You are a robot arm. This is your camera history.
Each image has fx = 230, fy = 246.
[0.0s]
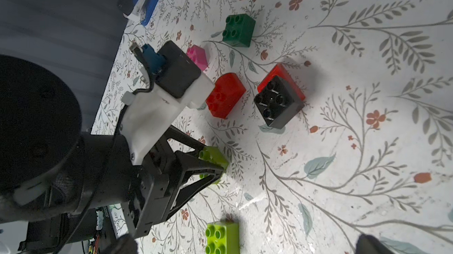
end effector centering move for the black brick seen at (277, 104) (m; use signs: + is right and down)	[0.02, -0.01]
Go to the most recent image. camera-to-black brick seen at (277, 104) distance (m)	0.20
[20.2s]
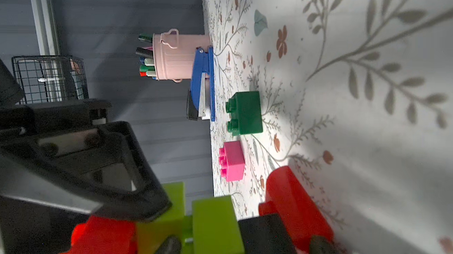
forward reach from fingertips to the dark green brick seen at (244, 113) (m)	0.10
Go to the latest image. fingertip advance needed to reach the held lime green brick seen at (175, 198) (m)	0.02
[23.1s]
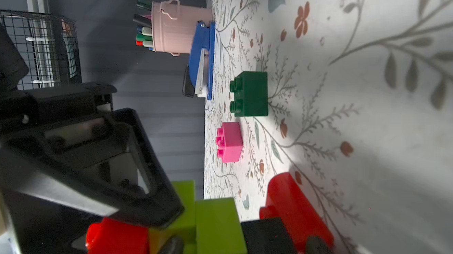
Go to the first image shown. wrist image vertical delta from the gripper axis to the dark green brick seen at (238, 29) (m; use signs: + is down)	-0.05
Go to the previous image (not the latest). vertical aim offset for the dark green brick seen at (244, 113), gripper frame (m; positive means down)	-0.01
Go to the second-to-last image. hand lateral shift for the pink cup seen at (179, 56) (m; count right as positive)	-0.15
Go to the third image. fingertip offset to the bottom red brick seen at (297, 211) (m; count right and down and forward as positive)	[0.02, 0.00, 0.02]
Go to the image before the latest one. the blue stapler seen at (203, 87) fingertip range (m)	0.39
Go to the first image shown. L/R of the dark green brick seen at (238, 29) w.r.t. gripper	left
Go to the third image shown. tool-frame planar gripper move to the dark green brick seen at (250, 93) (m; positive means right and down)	[0.00, -0.03]
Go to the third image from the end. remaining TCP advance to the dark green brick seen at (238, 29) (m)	0.23
